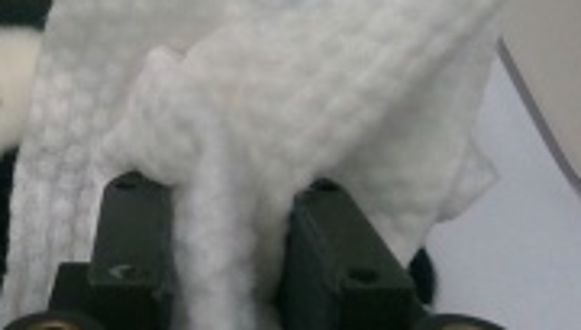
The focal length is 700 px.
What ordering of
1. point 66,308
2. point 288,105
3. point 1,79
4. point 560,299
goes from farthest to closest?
point 560,299, point 1,79, point 288,105, point 66,308

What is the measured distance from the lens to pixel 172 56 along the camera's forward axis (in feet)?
0.33

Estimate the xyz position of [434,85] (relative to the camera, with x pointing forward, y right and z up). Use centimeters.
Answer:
(10.9, 2.0, 1.2)

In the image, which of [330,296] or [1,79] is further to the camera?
[1,79]

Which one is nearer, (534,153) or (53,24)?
(53,24)

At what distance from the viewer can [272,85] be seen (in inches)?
3.81

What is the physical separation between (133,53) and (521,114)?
0.749ft

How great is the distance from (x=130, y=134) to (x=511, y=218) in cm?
21.0

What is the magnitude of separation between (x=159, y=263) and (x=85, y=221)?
36mm

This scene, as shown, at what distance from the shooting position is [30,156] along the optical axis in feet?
0.34

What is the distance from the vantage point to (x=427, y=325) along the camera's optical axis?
7.5 cm

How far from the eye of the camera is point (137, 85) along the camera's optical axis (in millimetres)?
101

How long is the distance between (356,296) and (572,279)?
0.723 feet

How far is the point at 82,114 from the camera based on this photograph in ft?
0.34

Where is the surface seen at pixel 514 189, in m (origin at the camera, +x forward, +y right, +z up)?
(0.286, 0.082, -0.009)

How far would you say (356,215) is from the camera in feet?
0.30

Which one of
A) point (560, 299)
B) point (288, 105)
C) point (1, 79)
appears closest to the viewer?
point (288, 105)

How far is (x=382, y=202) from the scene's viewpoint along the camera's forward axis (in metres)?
0.12

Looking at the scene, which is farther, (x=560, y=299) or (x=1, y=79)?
(x=560, y=299)

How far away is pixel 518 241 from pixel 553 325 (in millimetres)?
31

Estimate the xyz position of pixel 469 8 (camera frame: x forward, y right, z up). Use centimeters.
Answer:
(9.8, 2.3, 2.0)

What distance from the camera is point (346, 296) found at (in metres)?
0.08

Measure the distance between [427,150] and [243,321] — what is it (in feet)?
0.14
